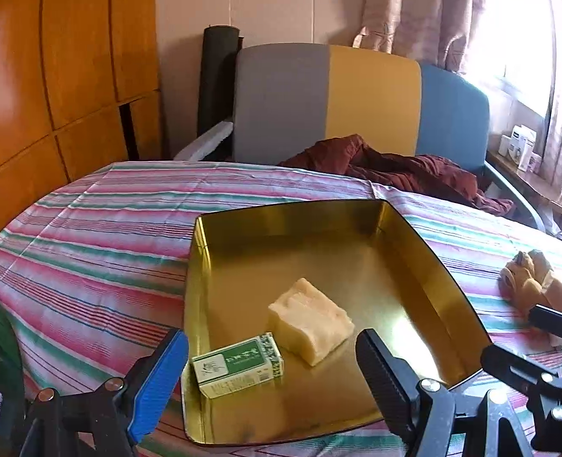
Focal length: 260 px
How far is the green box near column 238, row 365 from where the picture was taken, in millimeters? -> 185 millimeters
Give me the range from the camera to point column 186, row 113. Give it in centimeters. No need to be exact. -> 128 centimeters
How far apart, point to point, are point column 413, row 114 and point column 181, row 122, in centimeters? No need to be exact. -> 116 centimeters
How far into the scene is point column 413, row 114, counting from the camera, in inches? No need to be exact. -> 35 inches
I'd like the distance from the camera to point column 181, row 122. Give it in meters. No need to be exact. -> 1.31 meters
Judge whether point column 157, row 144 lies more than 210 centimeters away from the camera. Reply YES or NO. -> NO
